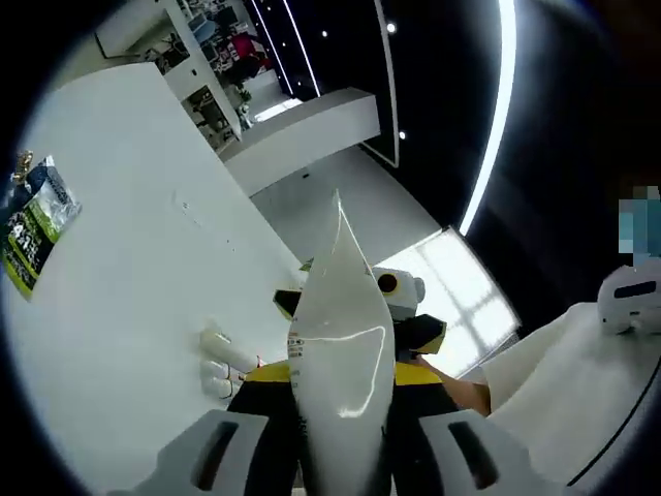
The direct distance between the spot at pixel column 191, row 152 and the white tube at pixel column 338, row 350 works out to 3 feet.
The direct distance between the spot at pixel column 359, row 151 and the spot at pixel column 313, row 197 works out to 4 feet.
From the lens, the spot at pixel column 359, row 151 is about 12 feet away.
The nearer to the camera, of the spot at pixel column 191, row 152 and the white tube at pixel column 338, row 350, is the white tube at pixel column 338, row 350.
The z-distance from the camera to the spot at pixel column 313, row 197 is 11 feet.
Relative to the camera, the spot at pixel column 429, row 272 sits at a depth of 9 feet.
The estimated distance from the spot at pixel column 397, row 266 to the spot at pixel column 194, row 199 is 8 feet.
